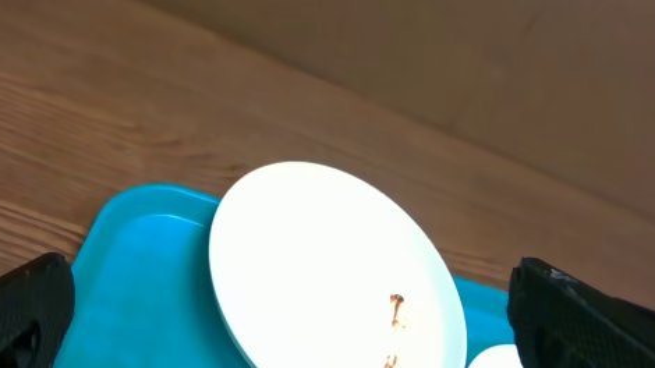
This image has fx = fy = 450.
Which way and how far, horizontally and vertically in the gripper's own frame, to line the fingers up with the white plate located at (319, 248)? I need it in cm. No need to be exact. Right: 2 centimeters, down: 16 centimeters.
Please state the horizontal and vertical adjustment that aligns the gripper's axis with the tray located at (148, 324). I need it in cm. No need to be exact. Left: 8 centimeters, down: 14 centimeters.
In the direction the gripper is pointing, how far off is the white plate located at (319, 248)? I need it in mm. 190 millimeters.
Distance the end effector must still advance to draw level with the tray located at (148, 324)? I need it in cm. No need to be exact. 10 centimeters.
